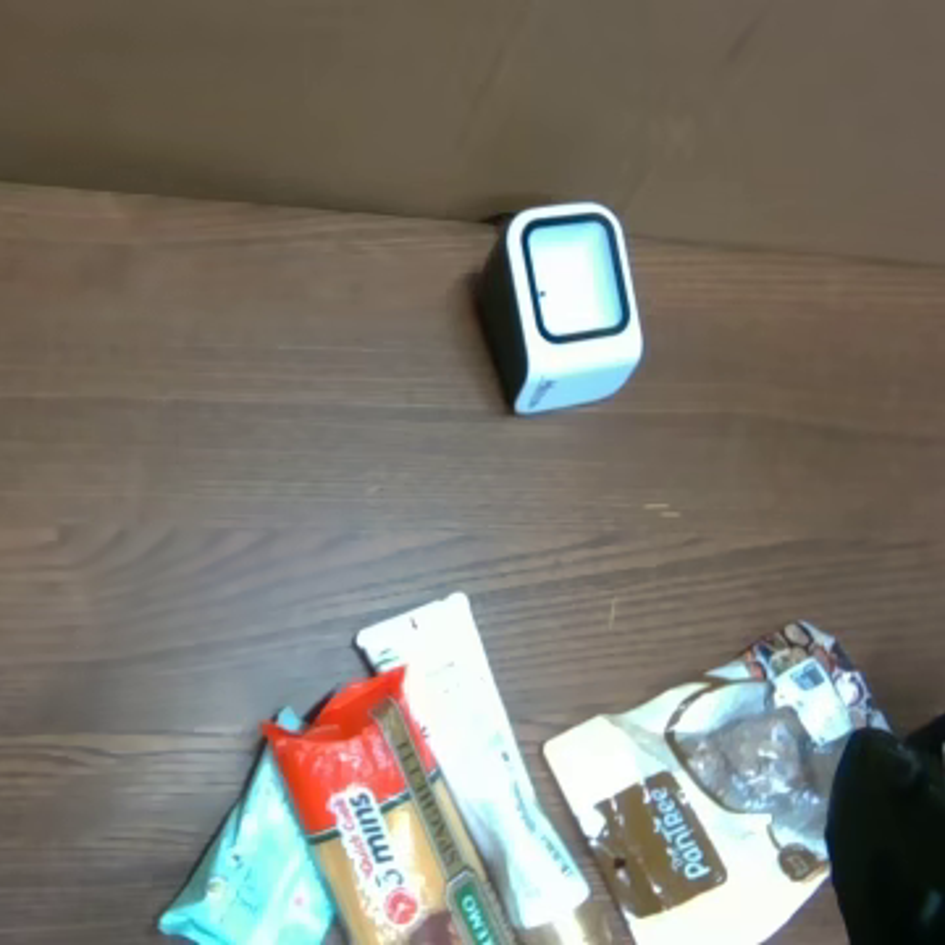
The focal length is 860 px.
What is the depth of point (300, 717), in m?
0.515
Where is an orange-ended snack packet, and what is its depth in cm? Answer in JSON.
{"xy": [395, 851], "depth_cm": 45.2}
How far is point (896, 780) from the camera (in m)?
0.082
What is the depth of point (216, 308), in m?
0.601
